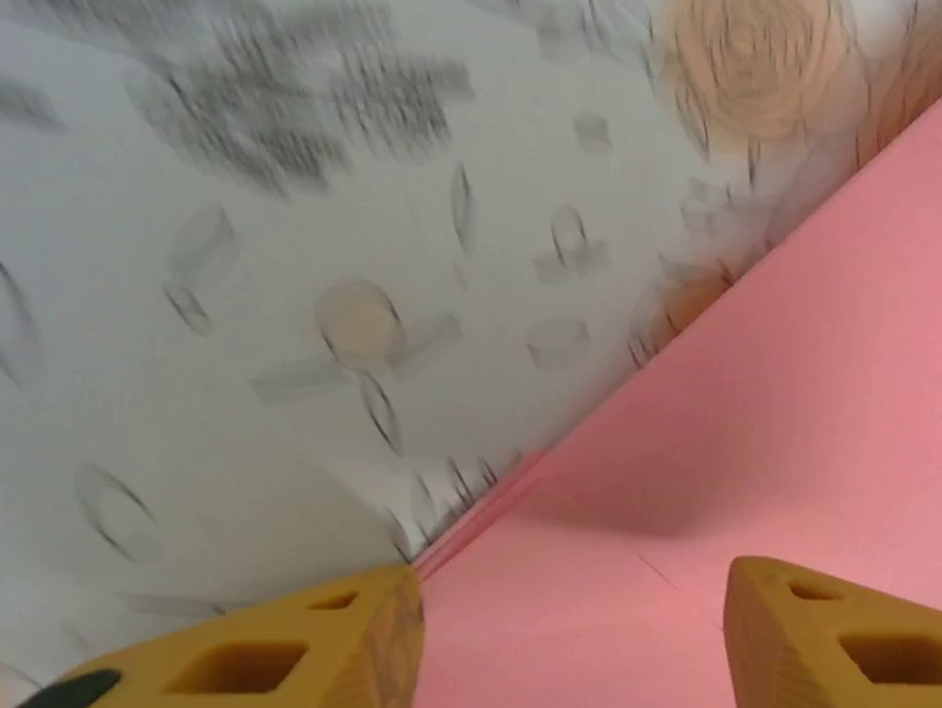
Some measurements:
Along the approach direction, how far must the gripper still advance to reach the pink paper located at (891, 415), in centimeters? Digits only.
2.3
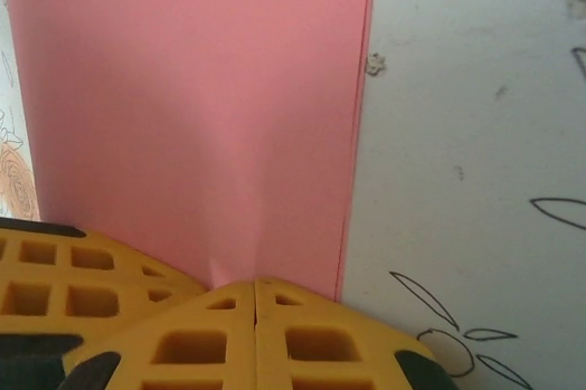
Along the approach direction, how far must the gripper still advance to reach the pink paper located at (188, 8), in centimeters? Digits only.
2.1
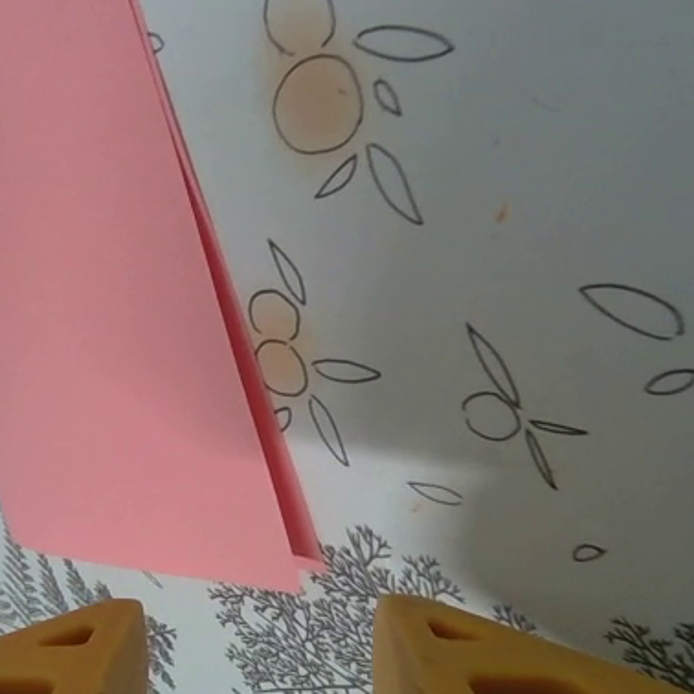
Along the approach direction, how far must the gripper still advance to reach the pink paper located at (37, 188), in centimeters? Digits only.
5.8
